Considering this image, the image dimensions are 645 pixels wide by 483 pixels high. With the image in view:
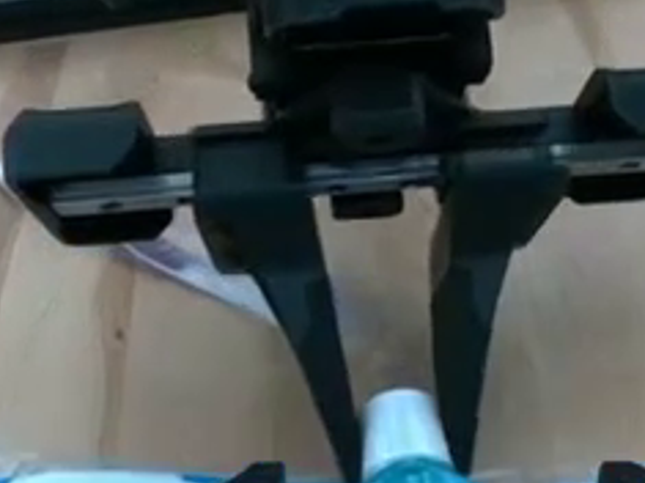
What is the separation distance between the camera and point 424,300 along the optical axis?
0.28m

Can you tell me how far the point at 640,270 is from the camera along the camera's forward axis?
283 millimetres

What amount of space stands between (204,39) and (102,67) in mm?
48

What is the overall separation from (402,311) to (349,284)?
2.2 cm

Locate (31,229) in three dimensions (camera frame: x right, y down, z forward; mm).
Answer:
(-108, -4, 335)

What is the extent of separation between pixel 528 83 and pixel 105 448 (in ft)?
0.74

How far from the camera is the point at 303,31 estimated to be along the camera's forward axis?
20.0 cm

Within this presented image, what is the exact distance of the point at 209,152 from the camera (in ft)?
0.74

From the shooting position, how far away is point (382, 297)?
0.29 meters

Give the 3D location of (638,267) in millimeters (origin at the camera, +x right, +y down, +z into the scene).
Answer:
(103, 9, 285)

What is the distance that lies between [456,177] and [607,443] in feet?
0.28

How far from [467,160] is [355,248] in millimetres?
94

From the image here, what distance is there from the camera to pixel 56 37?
17.61 inches

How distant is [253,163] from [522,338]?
0.10m

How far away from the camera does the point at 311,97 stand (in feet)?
0.75

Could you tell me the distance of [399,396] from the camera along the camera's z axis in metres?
0.22

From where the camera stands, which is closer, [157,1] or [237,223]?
[237,223]

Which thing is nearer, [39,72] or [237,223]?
[237,223]

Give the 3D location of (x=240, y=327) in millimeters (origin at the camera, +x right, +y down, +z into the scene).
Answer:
(-26, 28, 284)

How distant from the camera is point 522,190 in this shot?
0.22 meters
